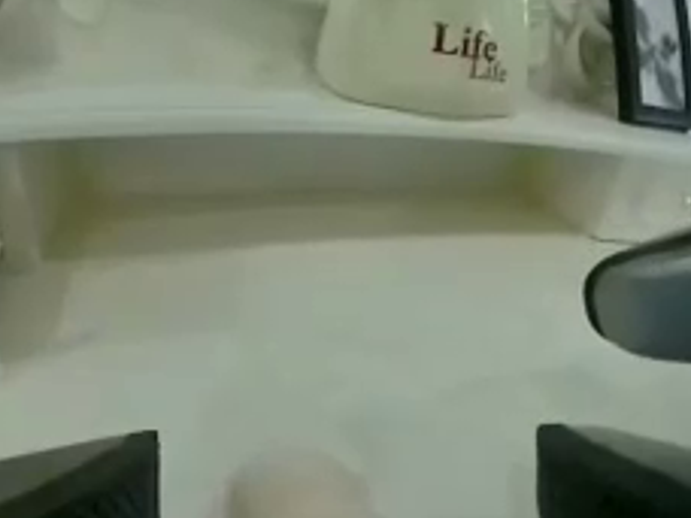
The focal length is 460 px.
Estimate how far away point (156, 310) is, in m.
0.20
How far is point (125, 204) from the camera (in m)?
0.29
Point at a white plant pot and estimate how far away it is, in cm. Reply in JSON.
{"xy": [410, 34], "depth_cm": 21.9}
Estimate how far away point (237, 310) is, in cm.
21.5
